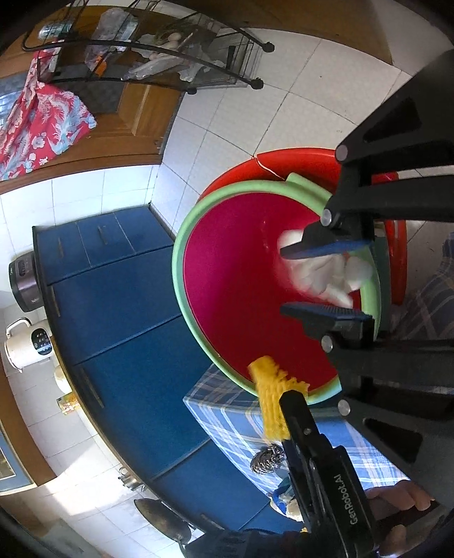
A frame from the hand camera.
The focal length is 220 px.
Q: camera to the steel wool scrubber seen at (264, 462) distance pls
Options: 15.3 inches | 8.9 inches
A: 8.9 inches
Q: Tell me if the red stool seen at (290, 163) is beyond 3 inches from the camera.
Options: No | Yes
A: Yes
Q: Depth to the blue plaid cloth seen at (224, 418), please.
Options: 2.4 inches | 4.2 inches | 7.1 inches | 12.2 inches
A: 12.2 inches
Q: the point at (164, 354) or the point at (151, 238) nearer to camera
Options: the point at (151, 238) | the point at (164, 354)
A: the point at (164, 354)
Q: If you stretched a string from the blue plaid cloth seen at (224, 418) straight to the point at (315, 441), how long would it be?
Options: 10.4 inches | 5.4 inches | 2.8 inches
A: 10.4 inches
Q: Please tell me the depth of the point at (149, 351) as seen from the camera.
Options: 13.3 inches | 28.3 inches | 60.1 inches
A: 28.3 inches
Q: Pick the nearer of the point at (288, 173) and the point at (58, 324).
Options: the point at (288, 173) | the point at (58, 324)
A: the point at (288, 173)
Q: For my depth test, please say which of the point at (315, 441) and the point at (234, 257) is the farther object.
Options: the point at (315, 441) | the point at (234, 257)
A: the point at (234, 257)
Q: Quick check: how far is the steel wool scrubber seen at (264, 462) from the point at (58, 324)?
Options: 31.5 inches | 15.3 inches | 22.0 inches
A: 31.5 inches
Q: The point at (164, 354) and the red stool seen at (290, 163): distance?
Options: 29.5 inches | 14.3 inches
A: 29.5 inches
